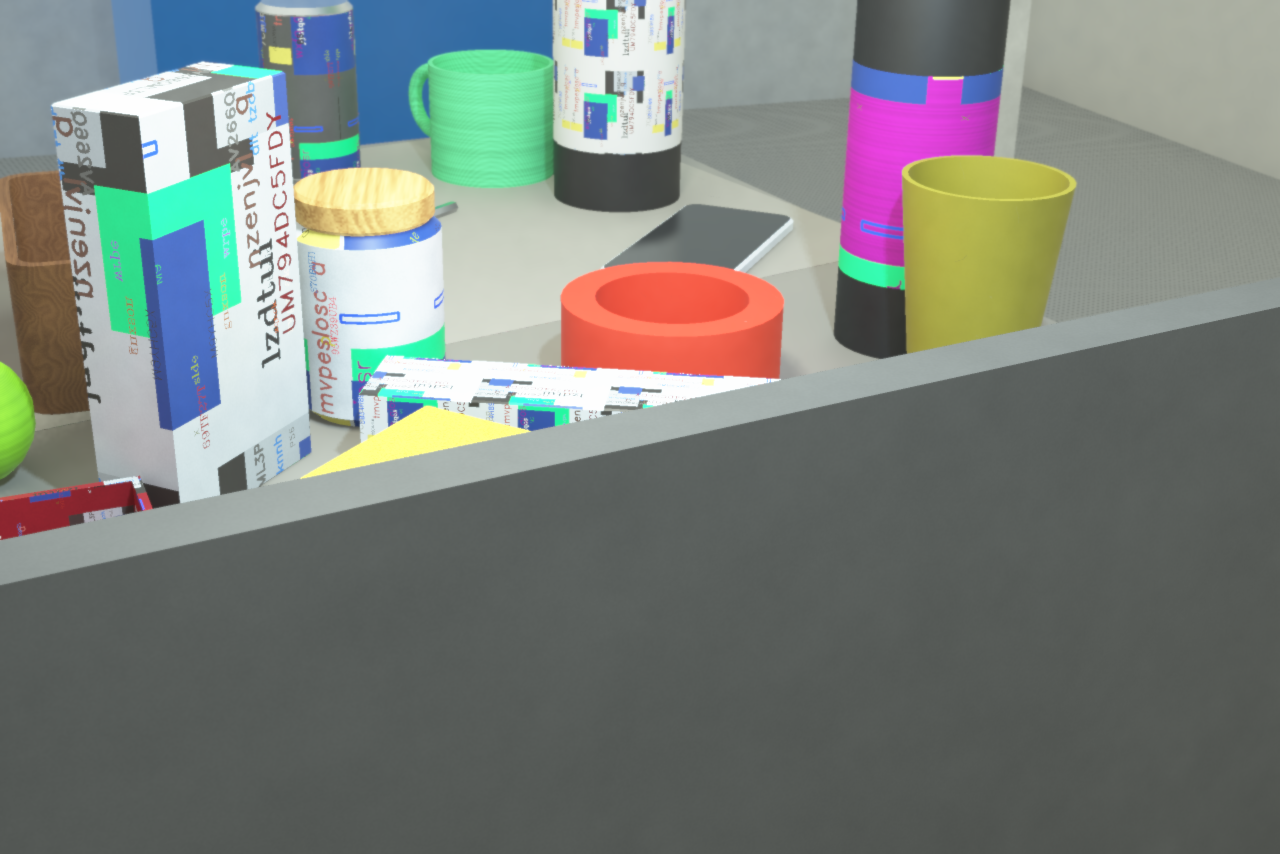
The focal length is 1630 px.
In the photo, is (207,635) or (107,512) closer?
(207,635)

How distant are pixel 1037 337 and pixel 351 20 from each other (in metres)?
0.769

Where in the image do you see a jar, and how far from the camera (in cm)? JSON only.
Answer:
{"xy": [366, 280], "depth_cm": 73.3}

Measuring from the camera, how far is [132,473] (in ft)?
2.176

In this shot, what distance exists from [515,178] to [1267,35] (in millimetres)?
3039

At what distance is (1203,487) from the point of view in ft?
1.686

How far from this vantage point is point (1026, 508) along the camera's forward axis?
47.6cm

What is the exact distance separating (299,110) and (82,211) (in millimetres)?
517

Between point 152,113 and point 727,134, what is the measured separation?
11.430 feet

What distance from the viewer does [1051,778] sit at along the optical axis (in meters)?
0.530

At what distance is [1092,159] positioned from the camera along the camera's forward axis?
3.851 m

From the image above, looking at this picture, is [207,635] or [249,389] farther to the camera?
[249,389]

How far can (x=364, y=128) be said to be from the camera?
303.1 cm

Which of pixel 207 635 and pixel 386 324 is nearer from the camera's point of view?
pixel 207 635

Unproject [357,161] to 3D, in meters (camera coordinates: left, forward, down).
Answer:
(0.201, 1.163, -0.189)

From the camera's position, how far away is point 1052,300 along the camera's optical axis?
2.923m

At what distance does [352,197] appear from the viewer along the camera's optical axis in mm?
733

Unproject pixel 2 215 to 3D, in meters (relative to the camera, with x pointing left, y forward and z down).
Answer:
(0.319, 0.815, -0.106)
